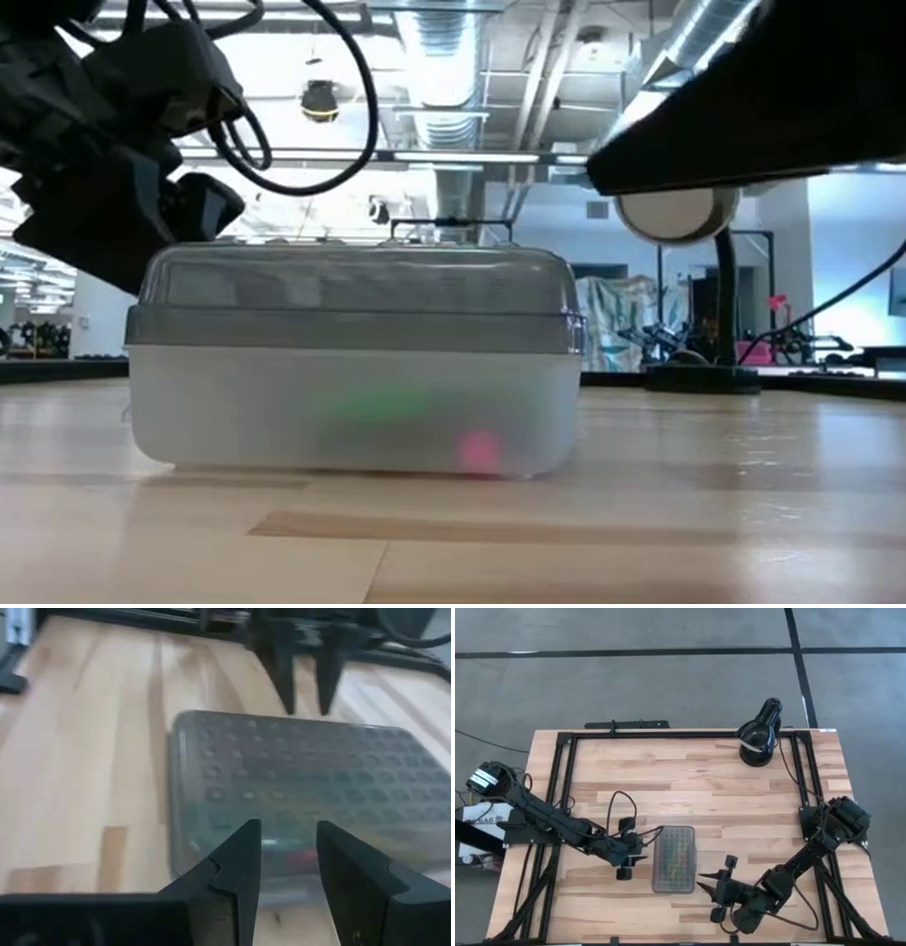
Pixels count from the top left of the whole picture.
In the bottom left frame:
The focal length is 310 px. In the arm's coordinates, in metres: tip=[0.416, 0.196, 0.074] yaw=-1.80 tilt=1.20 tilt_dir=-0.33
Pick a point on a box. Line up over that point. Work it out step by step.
Box: at (325, 782)
Going straight down, the gripper lands at: (237, 933)
Error right in the picture ~ 0.038 m
Error up in the picture ~ 0.069 m
Picture right, in the arm's axes = (cos(yaw), sin(yaw)) = (cos(-1.80), sin(-1.80)) = (-0.227, -0.974)
Picture up, in the arm's axes = (-sin(yaw), cos(yaw)) = (0.974, -0.227)
Move = error right * picture right + error up * picture up = 0.038 * (-0.227, -0.974) + 0.069 * (0.974, -0.227) = (0.059, -0.053) m
Goal = tip + move = (0.416, 0.196) + (0.059, -0.053) = (0.475, 0.143) m
Distance to move = sqrt(0.059**2 + (-0.053)**2) = 0.079 m
Lined up to begin with (within 0.02 m)? 0.079 >= 0.02, so no
